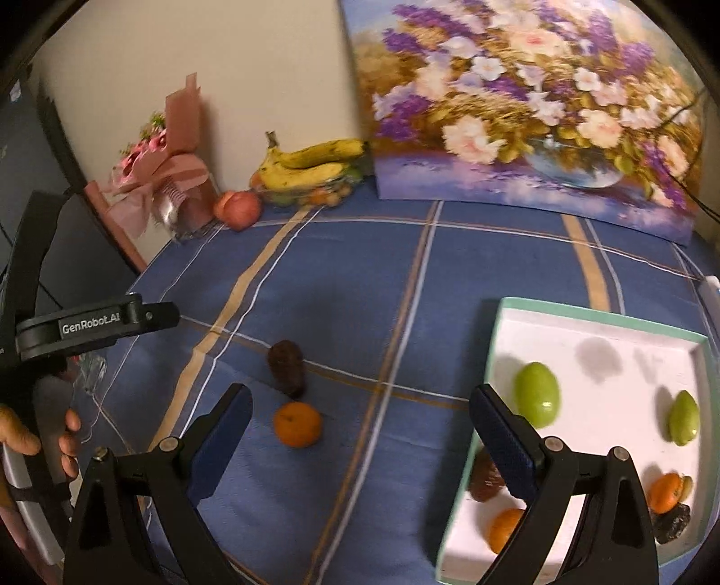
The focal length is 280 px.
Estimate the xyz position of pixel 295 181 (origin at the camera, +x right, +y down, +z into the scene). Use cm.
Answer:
(-10.7, -21.7, 42.5)

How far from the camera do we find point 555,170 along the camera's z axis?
0.280 metres

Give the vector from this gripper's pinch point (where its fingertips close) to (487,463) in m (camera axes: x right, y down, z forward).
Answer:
(0.083, 0.065, 0.017)

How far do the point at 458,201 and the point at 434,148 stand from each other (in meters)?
0.091

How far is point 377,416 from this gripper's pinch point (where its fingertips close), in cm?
10.3

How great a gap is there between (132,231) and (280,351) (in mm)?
492

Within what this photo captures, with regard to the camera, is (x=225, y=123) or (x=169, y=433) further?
(x=225, y=123)

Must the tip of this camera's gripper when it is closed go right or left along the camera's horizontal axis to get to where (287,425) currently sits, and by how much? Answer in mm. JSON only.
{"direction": "left", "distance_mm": 57}

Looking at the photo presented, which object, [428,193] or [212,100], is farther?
[212,100]

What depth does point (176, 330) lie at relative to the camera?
34.8cm

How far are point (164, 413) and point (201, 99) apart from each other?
65.8cm

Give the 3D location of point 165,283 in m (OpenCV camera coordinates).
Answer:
(-0.385, -0.050, 0.452)

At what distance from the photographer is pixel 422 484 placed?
172 mm

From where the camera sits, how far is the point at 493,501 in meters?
0.146

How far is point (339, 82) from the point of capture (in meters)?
0.360

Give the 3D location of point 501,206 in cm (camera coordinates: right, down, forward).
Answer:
(21.2, -15.2, 35.0)

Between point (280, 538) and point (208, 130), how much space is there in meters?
0.769

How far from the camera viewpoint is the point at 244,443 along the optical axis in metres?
0.223

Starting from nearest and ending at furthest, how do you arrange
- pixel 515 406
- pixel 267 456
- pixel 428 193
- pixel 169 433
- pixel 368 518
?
1. pixel 368 518
2. pixel 515 406
3. pixel 267 456
4. pixel 169 433
5. pixel 428 193

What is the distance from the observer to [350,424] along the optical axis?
217mm

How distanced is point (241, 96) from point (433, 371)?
620 millimetres

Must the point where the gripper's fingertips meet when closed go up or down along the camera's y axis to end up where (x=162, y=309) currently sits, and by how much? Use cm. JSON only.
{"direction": "up", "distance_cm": 3.6}

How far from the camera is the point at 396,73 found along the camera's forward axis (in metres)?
0.281

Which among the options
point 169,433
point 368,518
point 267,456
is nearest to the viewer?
point 368,518

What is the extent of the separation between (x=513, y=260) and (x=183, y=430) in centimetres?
42.1

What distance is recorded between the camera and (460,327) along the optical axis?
0.812 ft

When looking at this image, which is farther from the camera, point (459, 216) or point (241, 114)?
point (241, 114)
